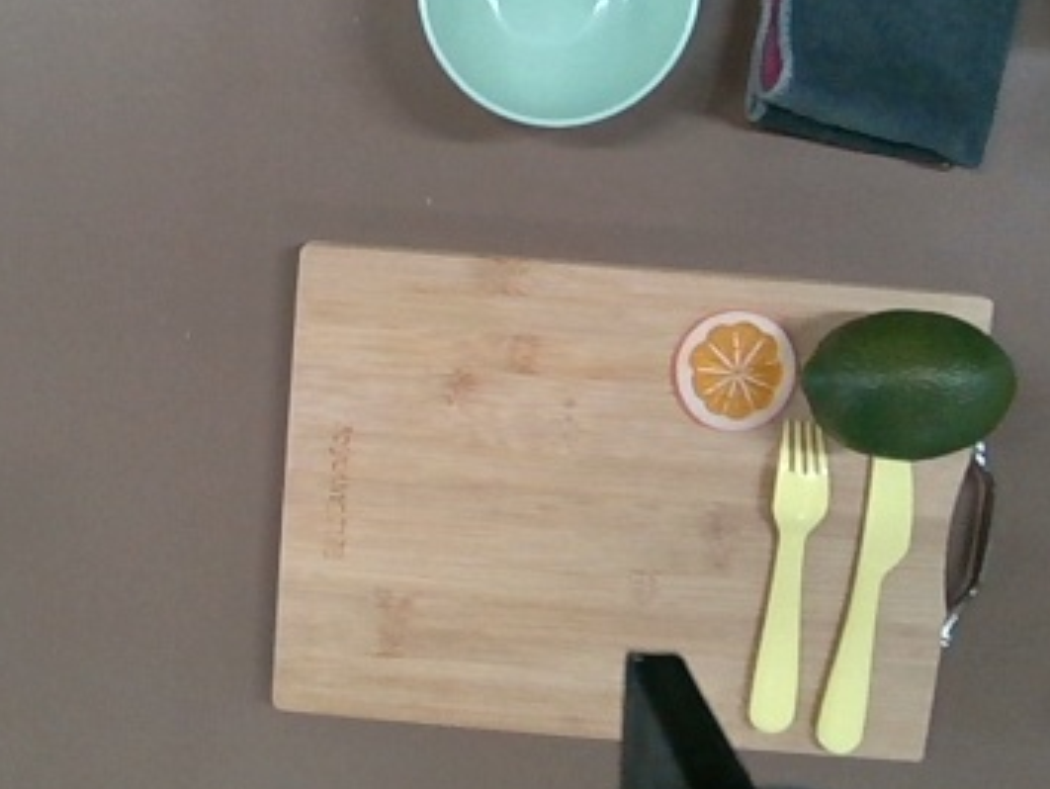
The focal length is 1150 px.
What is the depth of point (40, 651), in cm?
59.7
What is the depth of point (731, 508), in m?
0.559
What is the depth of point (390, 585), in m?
0.572
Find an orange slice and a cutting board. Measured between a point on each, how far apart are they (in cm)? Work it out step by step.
Orange slice: at (737, 363), depth ≈ 54.5 cm
Cutting board: at (514, 511), depth ≈ 56.4 cm
Difference in the image plane ≈ 12.7 cm
Depth difference = 56.4 - 54.5 = 1.9 cm
Total distance = sqrt(difference in the image plane^2 + depth difference^2) = sqrt(12.7^2 + 1.9^2) = 12.8 cm
